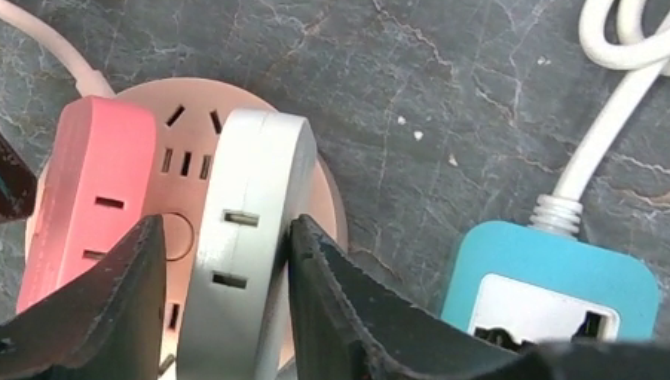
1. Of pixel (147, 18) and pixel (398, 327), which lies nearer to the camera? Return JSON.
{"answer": "pixel (398, 327)"}
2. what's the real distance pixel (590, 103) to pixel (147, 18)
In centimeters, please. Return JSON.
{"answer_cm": 15.3}
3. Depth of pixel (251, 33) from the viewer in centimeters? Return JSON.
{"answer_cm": 22.5}
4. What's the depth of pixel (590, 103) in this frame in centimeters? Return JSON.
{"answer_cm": 21.1}
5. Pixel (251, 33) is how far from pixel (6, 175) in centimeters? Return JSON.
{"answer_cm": 10.1}
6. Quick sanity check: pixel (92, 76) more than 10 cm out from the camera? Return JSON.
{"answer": true}
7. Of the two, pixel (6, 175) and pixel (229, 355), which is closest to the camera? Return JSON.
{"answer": "pixel (229, 355)"}
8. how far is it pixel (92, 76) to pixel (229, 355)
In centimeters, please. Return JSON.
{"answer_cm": 11.9}
